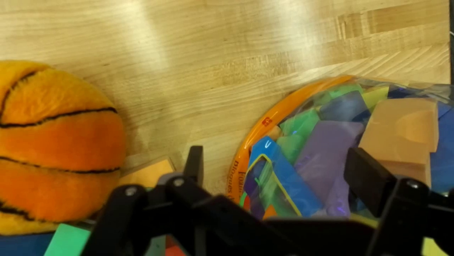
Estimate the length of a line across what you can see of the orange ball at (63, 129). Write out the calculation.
Actual size ≈ 11.4 cm
Edge pixels: (63, 71), (63, 222)
Size in pixels = 222 - 71 = 151 px
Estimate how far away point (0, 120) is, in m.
0.160
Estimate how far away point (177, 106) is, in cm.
28.4
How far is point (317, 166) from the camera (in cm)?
19.7
